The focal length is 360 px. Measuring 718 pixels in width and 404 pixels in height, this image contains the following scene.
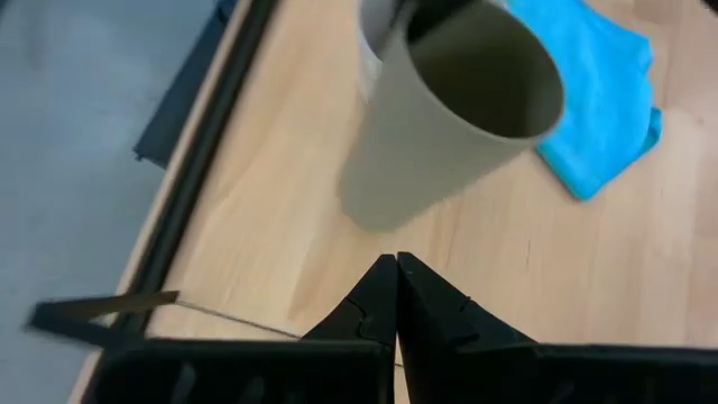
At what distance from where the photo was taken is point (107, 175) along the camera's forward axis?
1185mm

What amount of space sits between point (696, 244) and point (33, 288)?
1.552 m

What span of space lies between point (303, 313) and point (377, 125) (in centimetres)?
16.8

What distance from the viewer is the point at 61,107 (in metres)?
1.226

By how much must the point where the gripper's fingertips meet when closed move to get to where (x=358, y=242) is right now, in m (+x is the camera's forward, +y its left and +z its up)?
(0.186, 0.014, -0.011)

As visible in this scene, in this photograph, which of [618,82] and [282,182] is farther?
[618,82]

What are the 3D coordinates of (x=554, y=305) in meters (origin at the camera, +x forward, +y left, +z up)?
(0.339, -0.181, -0.094)

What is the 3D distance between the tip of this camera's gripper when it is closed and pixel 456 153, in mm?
69

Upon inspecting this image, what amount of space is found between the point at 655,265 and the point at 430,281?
1.266ft

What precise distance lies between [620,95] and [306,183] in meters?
0.333

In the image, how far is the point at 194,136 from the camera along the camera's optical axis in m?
0.337

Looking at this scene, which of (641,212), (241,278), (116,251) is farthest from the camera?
(116,251)

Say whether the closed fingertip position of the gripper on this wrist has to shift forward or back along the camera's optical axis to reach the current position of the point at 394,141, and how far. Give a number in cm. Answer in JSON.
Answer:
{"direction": "forward", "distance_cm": 6.7}

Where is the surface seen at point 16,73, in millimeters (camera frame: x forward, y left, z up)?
(1243, 1196, 457)

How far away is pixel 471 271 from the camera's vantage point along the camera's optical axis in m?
0.341

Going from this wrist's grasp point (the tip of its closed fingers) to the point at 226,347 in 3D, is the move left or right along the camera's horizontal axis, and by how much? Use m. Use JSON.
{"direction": "left", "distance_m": 0.023}

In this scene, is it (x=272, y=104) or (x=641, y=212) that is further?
(x=641, y=212)

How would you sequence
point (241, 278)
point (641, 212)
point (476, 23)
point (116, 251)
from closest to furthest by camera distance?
point (476, 23)
point (241, 278)
point (641, 212)
point (116, 251)

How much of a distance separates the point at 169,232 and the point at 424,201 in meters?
0.232

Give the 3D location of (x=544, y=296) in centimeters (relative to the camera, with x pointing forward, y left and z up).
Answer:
(34.0, -17.2, -8.6)

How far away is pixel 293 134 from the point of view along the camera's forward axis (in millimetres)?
313

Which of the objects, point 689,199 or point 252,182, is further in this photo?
point 689,199

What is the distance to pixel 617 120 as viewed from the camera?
365 millimetres

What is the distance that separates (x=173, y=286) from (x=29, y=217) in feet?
4.027

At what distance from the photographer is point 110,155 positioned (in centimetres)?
120.0

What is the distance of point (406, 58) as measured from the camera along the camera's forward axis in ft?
0.464

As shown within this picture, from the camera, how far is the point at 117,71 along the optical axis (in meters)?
1.262
